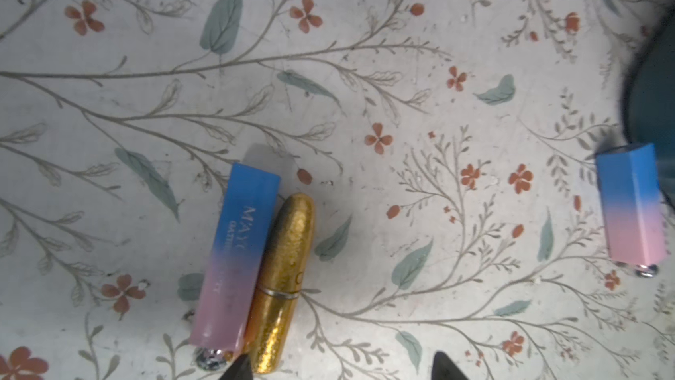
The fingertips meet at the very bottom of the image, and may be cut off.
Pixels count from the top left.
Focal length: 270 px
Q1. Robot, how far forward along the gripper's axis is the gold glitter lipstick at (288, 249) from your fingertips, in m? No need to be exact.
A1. About 0.03 m

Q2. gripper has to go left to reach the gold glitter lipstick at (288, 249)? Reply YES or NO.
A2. YES

